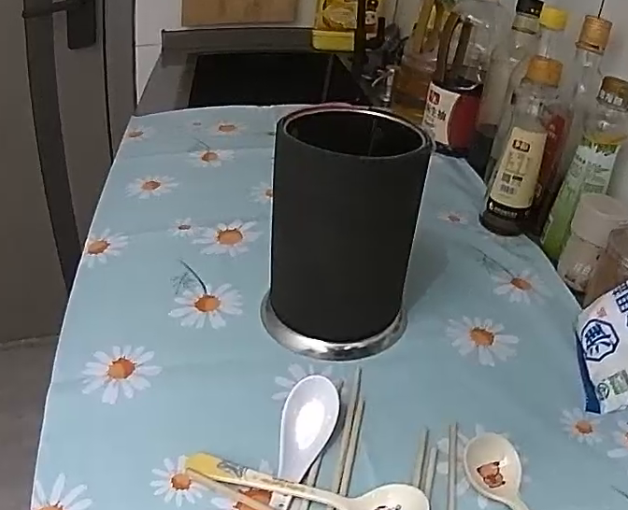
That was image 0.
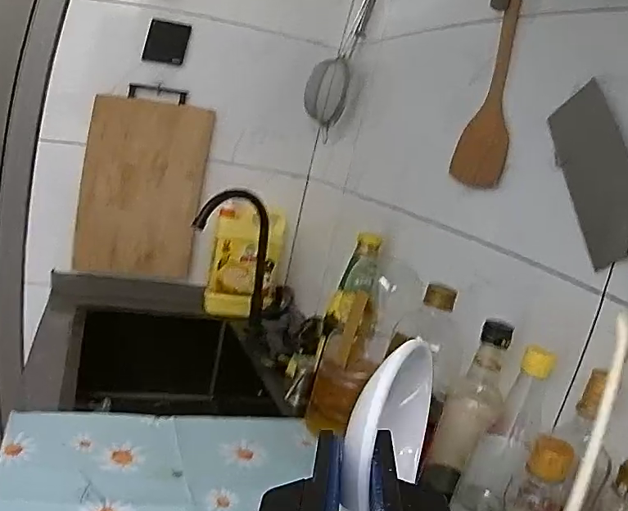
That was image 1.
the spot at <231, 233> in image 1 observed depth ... 104.5 centimeters
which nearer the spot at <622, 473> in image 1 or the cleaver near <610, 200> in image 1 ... The spot at <622, 473> in image 1
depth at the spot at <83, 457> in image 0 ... 34.7 centimeters
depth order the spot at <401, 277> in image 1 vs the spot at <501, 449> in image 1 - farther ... The spot at <401, 277> in image 1
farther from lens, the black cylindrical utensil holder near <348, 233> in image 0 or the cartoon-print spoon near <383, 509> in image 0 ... The black cylindrical utensil holder
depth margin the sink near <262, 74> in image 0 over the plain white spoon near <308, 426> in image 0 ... 89.7 centimeters
